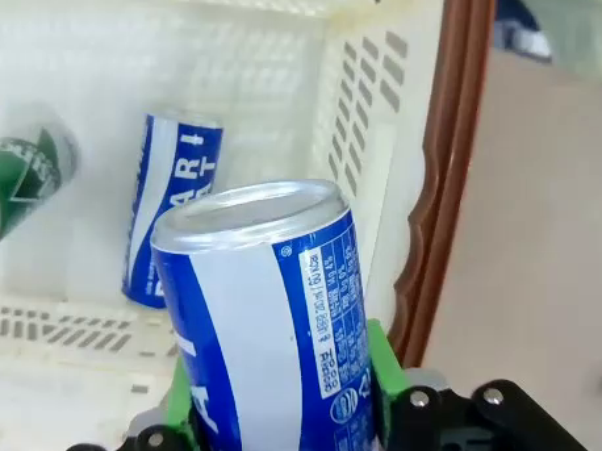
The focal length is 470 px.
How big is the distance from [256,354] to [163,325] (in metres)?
0.27

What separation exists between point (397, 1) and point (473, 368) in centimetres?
38.7

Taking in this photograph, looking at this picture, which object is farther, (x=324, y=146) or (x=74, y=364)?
(x=324, y=146)

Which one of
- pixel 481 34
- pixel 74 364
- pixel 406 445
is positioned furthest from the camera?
pixel 74 364

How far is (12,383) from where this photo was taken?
24.0 centimetres

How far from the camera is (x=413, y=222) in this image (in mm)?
174

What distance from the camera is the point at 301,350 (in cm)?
10.0

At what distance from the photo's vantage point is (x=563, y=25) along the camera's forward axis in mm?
380

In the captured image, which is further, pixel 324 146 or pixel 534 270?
pixel 534 270

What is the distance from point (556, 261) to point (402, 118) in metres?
0.34

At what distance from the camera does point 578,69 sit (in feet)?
1.31

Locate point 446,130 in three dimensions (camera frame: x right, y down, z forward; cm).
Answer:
(5.0, -3.2, 15.5)

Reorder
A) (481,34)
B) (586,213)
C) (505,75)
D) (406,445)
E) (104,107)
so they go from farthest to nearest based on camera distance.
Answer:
(586,213) > (505,75) > (104,107) > (481,34) > (406,445)

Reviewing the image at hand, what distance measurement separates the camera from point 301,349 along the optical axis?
100 mm

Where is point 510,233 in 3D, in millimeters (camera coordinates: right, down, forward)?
(195, 7, 414)

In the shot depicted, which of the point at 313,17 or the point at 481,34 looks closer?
the point at 481,34

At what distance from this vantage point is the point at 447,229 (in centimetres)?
16.5

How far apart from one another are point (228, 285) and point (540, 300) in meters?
0.45

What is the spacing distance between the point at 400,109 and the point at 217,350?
0.451 ft

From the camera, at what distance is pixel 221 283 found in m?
0.10

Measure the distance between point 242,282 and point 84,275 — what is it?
0.991 ft

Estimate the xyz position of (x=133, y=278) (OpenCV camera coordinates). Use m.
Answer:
(-0.114, 0.036, 0.308)

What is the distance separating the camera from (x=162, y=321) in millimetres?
350
